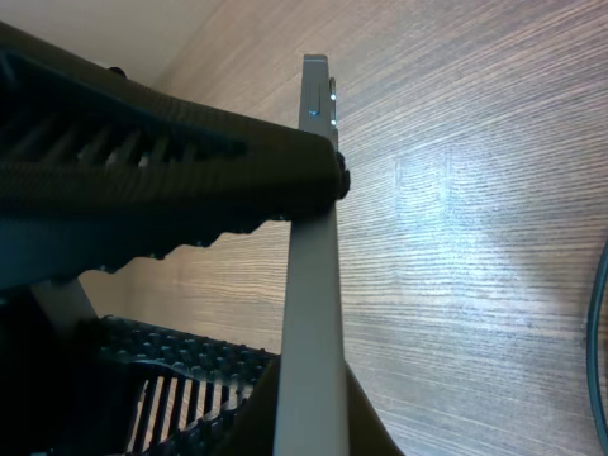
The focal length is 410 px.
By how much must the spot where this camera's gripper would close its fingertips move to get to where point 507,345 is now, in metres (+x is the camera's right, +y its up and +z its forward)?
(0.095, -0.021, 0.097)

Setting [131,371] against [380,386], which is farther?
[380,386]

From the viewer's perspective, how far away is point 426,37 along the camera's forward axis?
25.7 centimetres

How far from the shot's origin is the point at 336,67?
32.9cm

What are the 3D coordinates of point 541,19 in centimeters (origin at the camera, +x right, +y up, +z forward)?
(11.8, 10.3, 19.9)

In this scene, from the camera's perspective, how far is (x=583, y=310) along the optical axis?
0.17m

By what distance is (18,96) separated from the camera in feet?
0.23

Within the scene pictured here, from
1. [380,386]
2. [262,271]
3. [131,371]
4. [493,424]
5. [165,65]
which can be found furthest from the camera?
[165,65]

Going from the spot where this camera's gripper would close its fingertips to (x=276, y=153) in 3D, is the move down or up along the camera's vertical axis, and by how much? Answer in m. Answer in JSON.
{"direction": "up", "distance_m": 0.046}

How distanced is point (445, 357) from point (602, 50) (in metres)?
0.16

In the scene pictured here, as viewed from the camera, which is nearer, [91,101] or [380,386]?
[91,101]

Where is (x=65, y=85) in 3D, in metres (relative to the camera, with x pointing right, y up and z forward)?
(-0.040, 0.024, 0.069)

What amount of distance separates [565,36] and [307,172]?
19.4cm

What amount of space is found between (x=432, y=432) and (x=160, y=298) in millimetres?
460

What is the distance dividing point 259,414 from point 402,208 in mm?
205

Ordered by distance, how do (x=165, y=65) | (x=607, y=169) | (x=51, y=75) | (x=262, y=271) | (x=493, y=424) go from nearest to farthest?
(x=51, y=75) < (x=607, y=169) < (x=493, y=424) < (x=262, y=271) < (x=165, y=65)

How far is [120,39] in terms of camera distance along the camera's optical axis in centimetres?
63.2

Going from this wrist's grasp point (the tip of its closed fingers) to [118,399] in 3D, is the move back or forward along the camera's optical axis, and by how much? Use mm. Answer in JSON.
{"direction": "forward", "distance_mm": 25}

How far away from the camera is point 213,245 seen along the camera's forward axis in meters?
0.47

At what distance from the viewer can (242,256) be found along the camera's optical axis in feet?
1.34

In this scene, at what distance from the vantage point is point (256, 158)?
6.2 cm

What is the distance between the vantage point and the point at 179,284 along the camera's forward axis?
1.756ft

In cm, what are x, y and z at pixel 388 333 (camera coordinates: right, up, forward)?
(5.1, -6.4, 25.0)

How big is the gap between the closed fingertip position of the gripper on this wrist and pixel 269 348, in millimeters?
265

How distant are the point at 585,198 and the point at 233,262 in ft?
1.04

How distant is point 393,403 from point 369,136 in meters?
0.17

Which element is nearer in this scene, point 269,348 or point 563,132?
point 563,132
